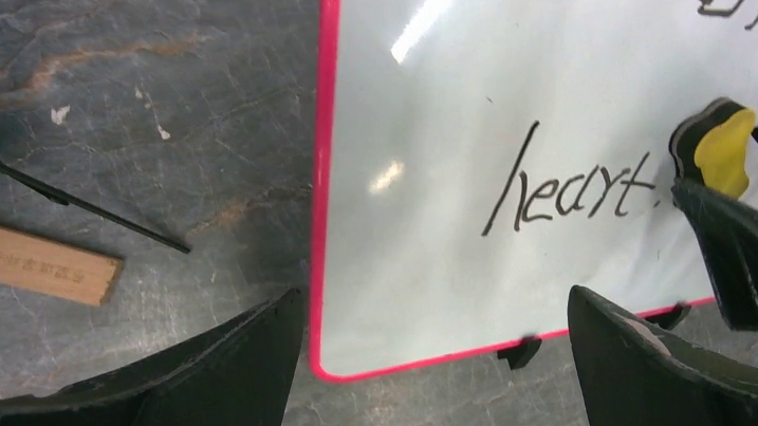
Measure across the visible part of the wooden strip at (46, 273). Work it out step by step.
True size ≈ 2.6 cm
Edges: (42, 293), (54, 240)
Size in pixels = √((54 - 42)² + (293 - 240)²) = 54 px
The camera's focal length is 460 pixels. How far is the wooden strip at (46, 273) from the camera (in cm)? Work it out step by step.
Distance from the camera = focal length · true size / size in pixels = 460 · 2.6 / 54 = 22.1 cm
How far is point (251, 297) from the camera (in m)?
0.272
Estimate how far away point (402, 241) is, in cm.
21.6
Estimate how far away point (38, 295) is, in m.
0.230
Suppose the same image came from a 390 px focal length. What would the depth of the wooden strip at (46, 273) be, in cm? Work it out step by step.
Distance from the camera = focal length · true size / size in pixels = 390 · 2.6 / 54 = 18.8 cm
